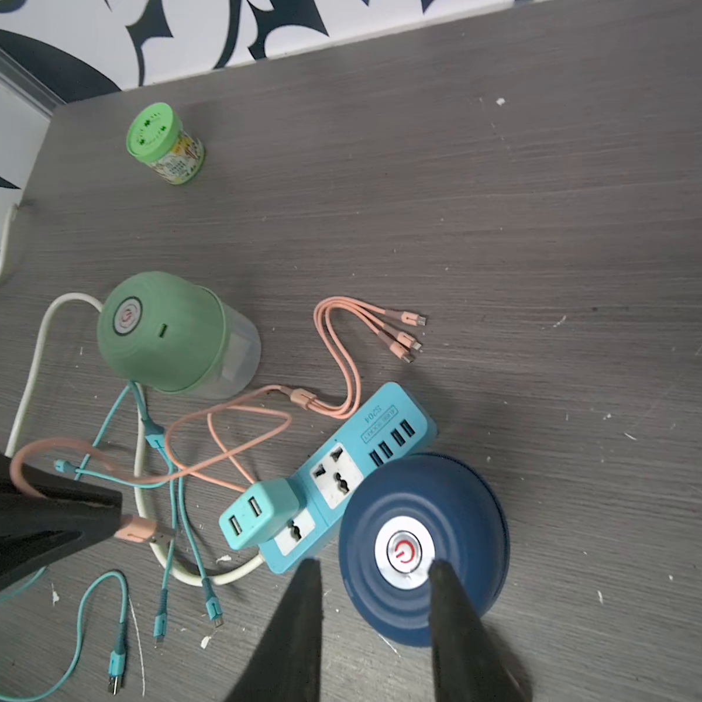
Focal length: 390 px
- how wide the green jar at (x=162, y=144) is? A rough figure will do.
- 6 cm
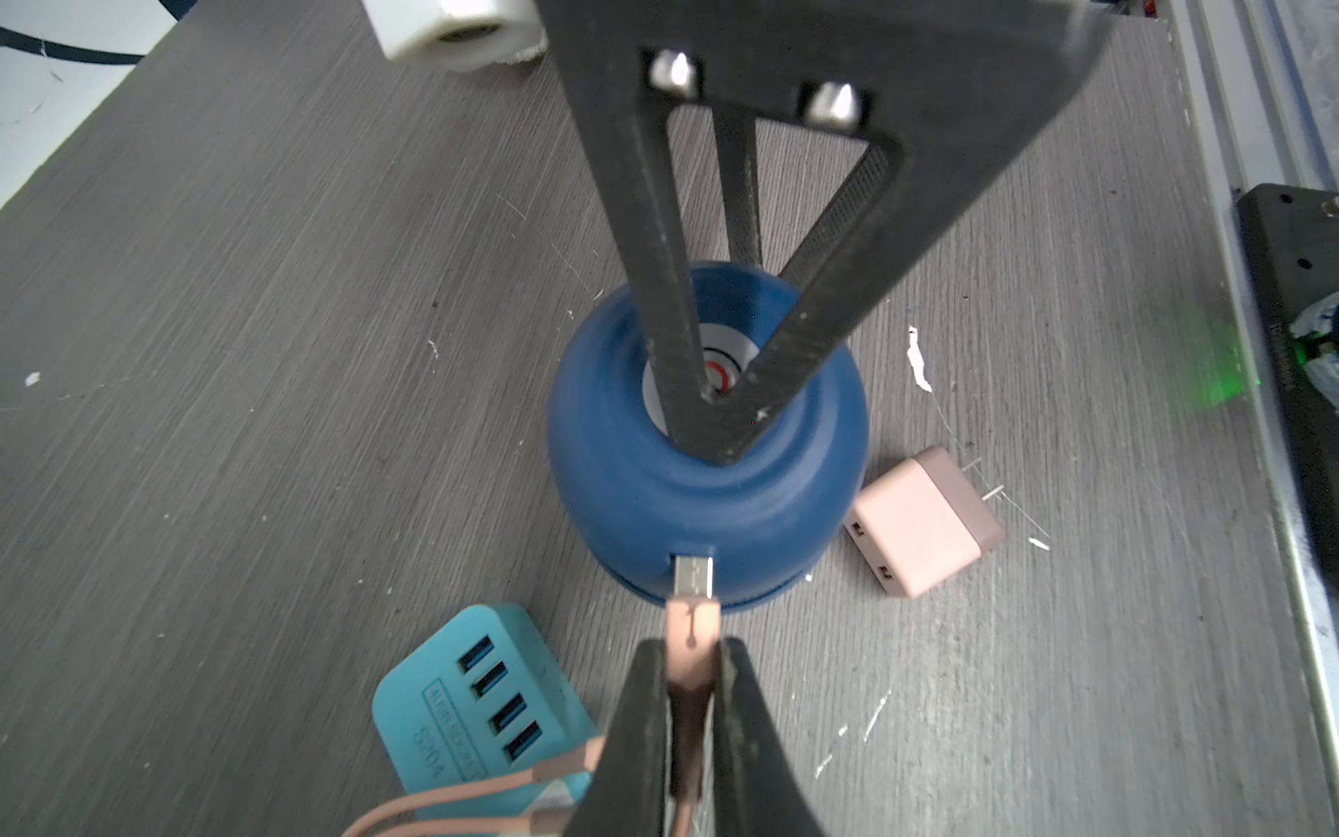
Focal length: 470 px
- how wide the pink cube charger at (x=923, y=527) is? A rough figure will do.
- 5 cm
